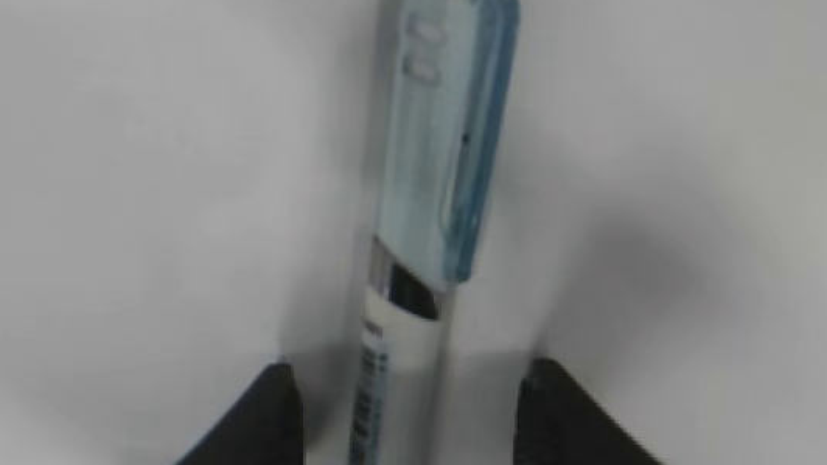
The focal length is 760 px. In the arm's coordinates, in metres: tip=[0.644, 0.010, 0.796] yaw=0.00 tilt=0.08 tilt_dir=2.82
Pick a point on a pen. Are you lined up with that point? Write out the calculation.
Pen: pixel (425, 302)
Where the gripper would land: (404, 384)
Offset right in the picture: about 0.004 m
Offset up in the picture: about 0.018 m
Picture right, in the arm's axes = (cos(yaw), sin(yaw)) = (cos(0.00), sin(0.00)) = (1.000, 0.000)
Picture up, in the arm's axes = (-sin(yaw), cos(yaw)) = (0.000, 1.000)
Move = offset right * picture right + offset up * picture up = 0.004 * (1.000, 0.000) + 0.018 * (0.000, 1.000) = (0.004, 0.018) m
New position = tip + move = (0.644, 0.010) + (0.004, 0.018) = (0.648, 0.028) m
Distance to move = sqrt(0.004^2 + 0.018^2) = 0.018 m
Lined up (within 0.02 m)? 0.018 < 0.02, so yes
